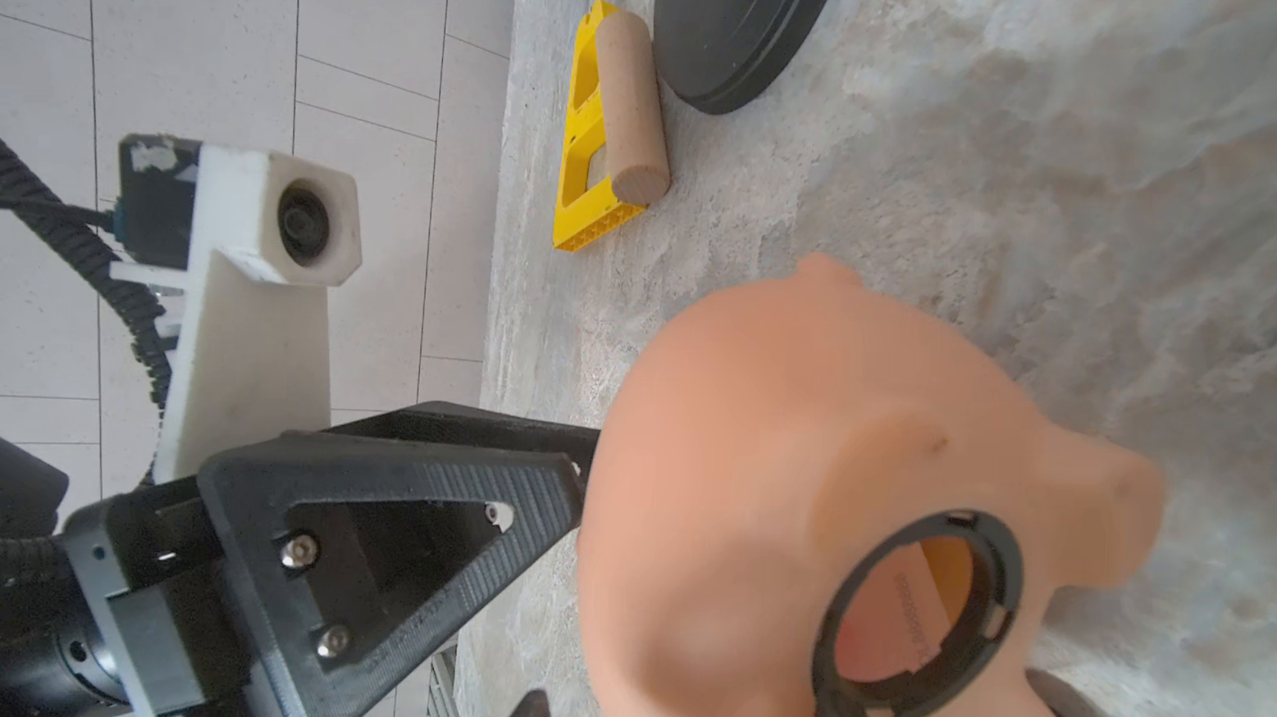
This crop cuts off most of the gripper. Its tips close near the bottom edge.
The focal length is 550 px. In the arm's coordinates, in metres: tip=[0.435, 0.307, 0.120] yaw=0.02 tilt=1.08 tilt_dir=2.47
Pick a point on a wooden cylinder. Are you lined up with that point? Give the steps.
Wooden cylinder: pixel (629, 107)
Going straight down, the gripper lands at: (986, 630)
Error right in the image ≈ -0.148 m
Error up in the image ≈ 0.213 m
Image right, in the arm's axes = (cos(yaw), sin(yaw)) = (cos(0.02), sin(0.02)) = (1.000, 0.020)
Image up, in the arm's axes = (-sin(yaw), cos(yaw)) = (-0.020, 1.000)
Move = error right × image right + error up × image up = -0.148 × (1.000, 0.020) + 0.213 × (-0.020, 1.000) = (-0.152, 0.210) m
Goal = tip + move = (0.435, 0.307) + (-0.152, 0.210) = (0.283, 0.517) m
Length of the move = √((-0.152)² + 0.210²) = 0.259 m
Lined up (within 0.02 m)? 0.259 ≥ 0.02, so no
